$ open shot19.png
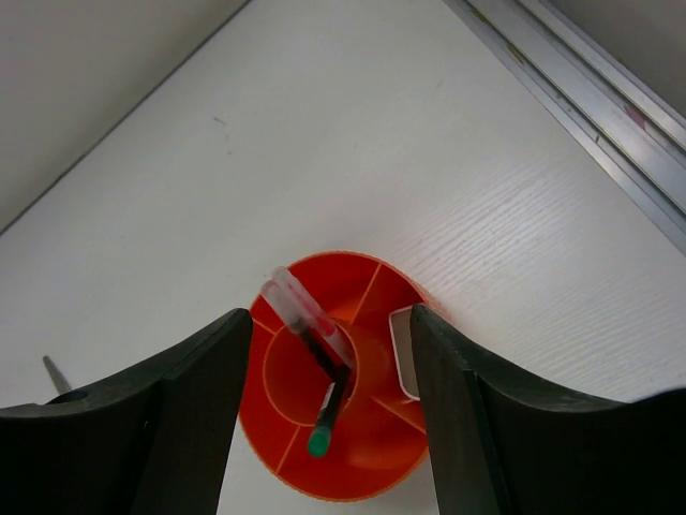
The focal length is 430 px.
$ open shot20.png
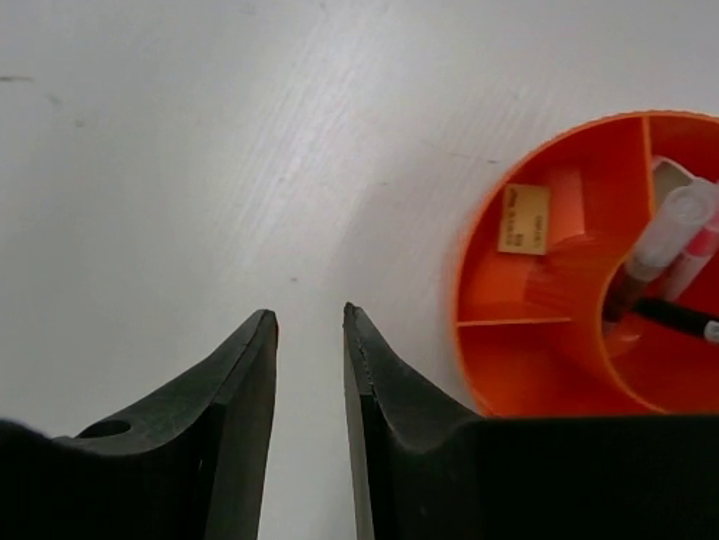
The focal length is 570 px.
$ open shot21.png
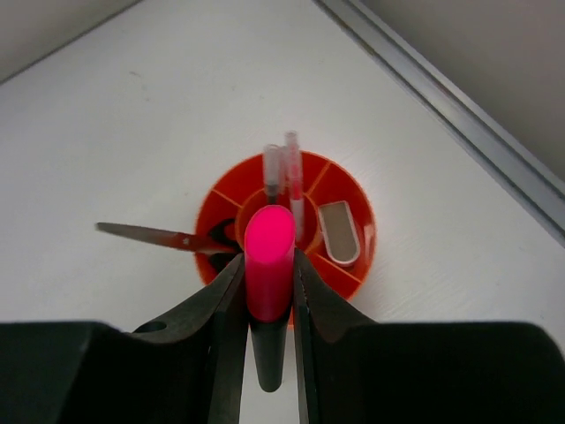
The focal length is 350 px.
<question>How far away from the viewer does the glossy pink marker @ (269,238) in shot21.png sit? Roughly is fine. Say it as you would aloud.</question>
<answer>Twelve centimetres</answer>
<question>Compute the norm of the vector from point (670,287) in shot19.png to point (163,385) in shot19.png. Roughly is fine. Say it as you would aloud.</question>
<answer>Thirty-one centimetres</answer>
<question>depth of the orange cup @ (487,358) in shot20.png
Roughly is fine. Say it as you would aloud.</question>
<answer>Twenty-three centimetres</answer>
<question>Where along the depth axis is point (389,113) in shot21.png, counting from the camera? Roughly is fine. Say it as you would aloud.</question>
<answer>Forty-one centimetres</answer>
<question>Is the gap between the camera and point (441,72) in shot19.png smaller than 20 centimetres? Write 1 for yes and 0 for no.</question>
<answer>0</answer>
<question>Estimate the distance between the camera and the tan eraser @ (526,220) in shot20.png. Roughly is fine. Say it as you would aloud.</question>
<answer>Twenty-six centimetres</answer>
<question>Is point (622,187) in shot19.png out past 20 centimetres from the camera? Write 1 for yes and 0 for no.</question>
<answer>1</answer>
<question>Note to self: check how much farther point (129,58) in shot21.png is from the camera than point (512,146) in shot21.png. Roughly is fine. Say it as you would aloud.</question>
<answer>Eleven centimetres</answer>
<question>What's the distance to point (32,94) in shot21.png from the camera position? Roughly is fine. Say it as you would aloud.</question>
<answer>Fifty centimetres</answer>
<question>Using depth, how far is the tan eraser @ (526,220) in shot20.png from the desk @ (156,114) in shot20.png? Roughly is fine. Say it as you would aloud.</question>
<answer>Twenty-one centimetres</answer>
